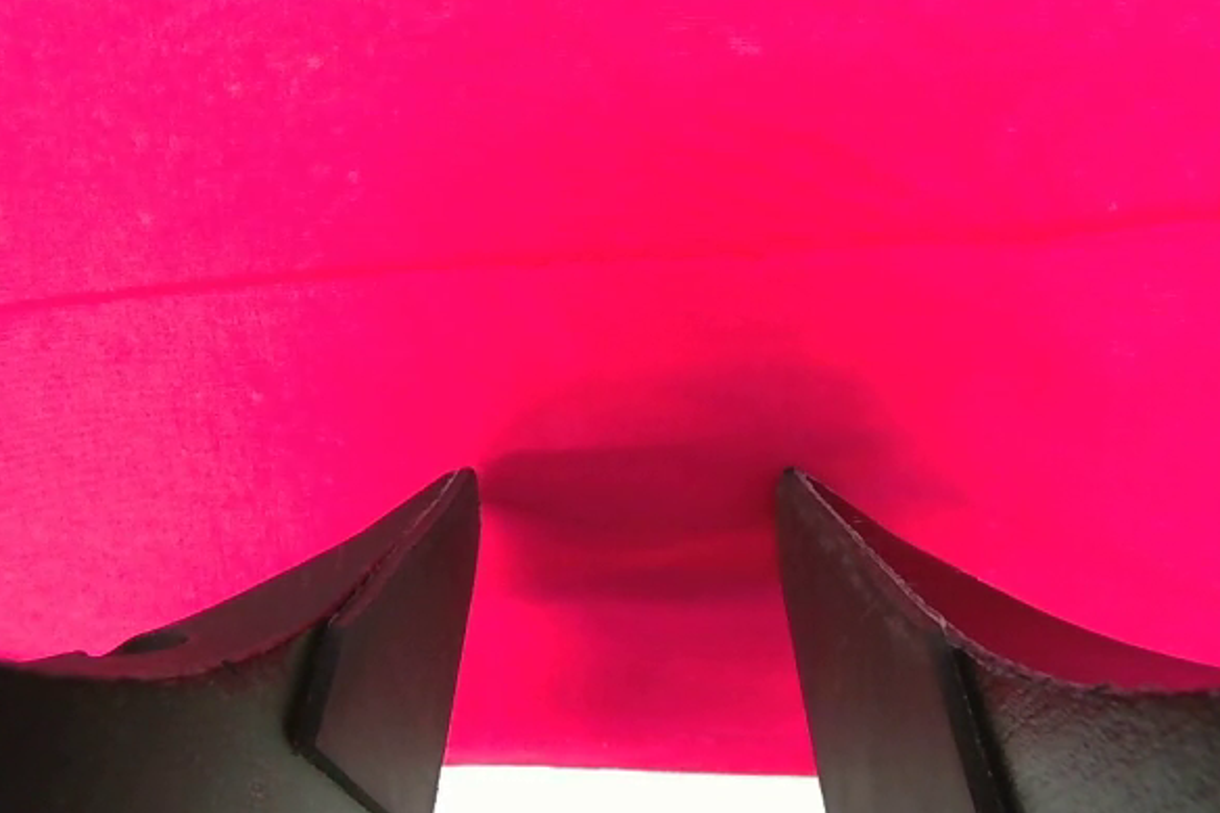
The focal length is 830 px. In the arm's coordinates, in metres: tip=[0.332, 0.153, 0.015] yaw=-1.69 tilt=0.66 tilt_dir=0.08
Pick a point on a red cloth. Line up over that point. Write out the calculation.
Red cloth: pixel (631, 199)
Where the gripper would land: (629, 486)
Gap right in the picture ≈ 0.001 m
Gap up in the picture ≈ 0.052 m
Picture right, in the arm's axes = (cos(yaw), sin(yaw)) = (cos(-1.69), sin(-1.69)) = (-0.119, -0.993)
Picture up, in the arm's axes = (-sin(yaw), cos(yaw)) = (0.993, -0.119)
Move = gap right × picture right + gap up × picture up = 0.001 × (-0.119, -0.993) + 0.052 × (0.993, -0.119) = (0.052, -0.007) m
Goal = tip + move = (0.332, 0.153) + (0.052, -0.007) = (0.384, 0.146) m
Length of the move = √(0.052² + (-0.007)²) = 0.052 m
Lined up before moving (within 0.02 m)? 0.052 ≥ 0.02, so no
